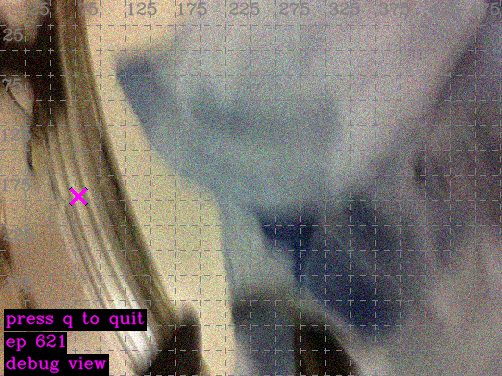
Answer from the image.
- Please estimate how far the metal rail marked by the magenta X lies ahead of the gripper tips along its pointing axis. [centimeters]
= 15.0
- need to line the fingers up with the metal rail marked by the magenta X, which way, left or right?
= left
